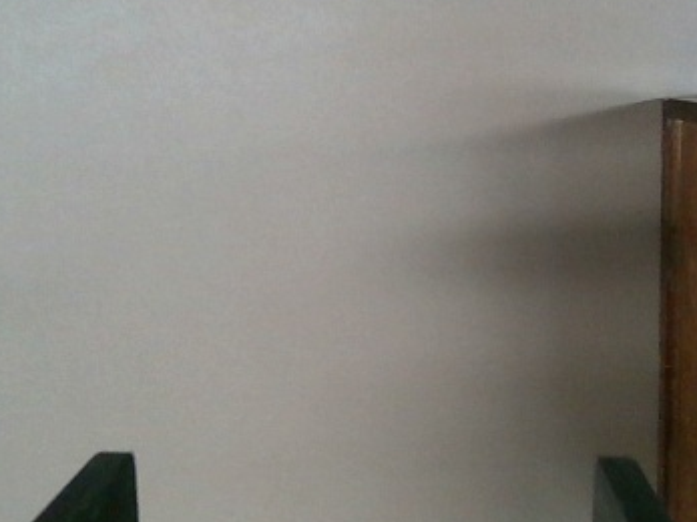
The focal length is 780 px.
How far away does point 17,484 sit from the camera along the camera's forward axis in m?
0.557

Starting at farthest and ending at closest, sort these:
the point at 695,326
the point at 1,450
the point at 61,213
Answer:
1. the point at 1,450
2. the point at 61,213
3. the point at 695,326

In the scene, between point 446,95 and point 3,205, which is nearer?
point 446,95

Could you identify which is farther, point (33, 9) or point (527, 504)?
point (527, 504)

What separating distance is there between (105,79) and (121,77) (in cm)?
1.0

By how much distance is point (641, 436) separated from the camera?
1.714 ft

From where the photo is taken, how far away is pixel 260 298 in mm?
514

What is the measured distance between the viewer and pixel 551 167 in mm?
481

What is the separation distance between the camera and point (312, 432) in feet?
1.756

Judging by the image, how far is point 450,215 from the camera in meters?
0.492

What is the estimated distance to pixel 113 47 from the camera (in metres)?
0.479

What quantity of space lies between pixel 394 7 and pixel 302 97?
3.11 inches

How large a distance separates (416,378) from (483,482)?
89 millimetres

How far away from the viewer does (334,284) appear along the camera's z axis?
0.508 meters

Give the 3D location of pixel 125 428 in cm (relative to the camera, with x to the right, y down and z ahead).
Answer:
(-14.7, 11.1, 54.2)

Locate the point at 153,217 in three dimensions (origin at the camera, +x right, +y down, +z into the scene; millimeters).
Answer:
(-122, -28, 505)

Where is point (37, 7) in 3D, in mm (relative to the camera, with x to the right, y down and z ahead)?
(-188, -154, 476)

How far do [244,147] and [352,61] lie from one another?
8.6 centimetres

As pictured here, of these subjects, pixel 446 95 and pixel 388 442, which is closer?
pixel 446 95

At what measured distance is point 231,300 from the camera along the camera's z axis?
0.515m

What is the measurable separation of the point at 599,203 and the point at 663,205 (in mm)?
40

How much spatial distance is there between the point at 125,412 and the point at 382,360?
0.574 feet

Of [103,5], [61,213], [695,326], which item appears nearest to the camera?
[695,326]
